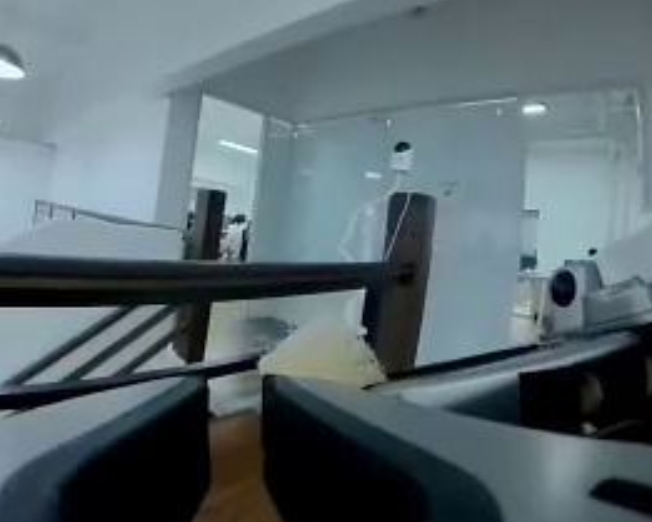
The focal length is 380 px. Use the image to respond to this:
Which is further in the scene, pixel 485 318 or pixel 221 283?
pixel 485 318

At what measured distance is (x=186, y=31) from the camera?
2.464 metres

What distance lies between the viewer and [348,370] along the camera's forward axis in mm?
143

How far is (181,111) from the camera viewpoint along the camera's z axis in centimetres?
327.6

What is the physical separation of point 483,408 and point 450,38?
12.001 feet

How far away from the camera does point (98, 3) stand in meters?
3.076

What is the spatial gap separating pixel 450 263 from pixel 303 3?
8.382ft

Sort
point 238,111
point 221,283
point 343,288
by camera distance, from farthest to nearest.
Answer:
point 238,111
point 343,288
point 221,283

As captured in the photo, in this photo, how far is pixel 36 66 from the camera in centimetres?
353.8

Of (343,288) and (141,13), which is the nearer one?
(343,288)

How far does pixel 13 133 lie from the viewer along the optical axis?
12.329 feet

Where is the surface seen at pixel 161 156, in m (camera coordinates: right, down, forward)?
(-1.516, -0.963, 3.185)

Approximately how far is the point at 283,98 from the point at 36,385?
13.515ft

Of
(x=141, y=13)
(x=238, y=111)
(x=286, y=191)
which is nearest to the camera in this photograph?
(x=141, y=13)

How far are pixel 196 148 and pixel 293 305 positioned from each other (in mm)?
1946

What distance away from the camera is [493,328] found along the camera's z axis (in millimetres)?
3349

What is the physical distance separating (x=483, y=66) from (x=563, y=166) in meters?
1.535

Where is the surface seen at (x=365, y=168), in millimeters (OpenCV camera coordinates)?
(445, -971, 4005)

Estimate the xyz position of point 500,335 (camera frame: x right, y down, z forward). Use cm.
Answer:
(151.9, 66.6, 331.6)

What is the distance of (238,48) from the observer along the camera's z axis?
222.9 centimetres

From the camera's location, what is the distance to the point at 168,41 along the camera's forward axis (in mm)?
2619

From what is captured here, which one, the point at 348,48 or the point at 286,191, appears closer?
the point at 348,48

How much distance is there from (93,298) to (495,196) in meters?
3.400
